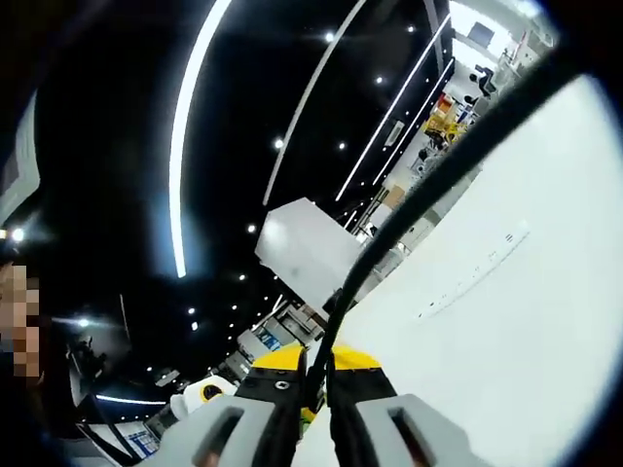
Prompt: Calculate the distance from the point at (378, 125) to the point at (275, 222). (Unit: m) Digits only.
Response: 3.468

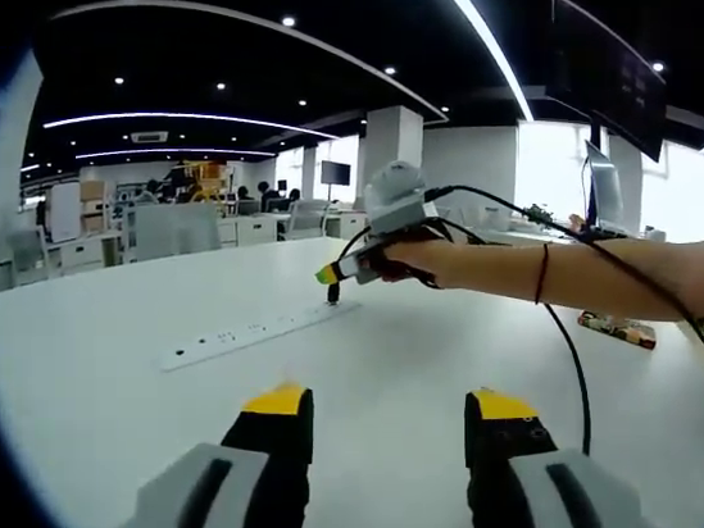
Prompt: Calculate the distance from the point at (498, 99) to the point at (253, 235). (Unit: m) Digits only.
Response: 3.956

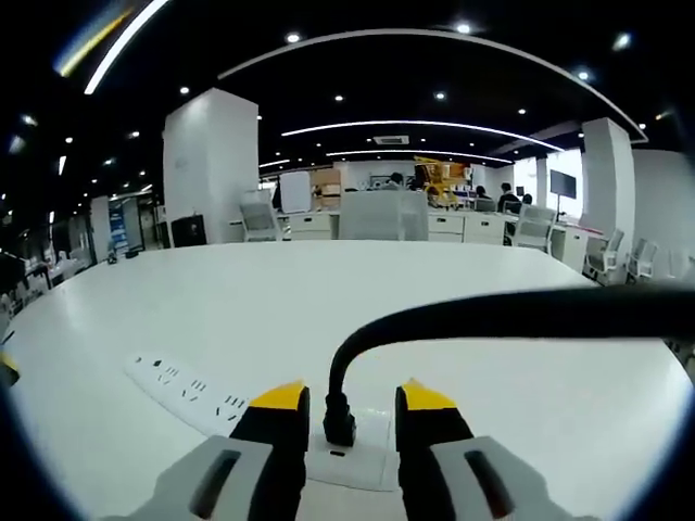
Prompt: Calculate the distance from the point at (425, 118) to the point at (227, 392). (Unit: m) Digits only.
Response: 5.333

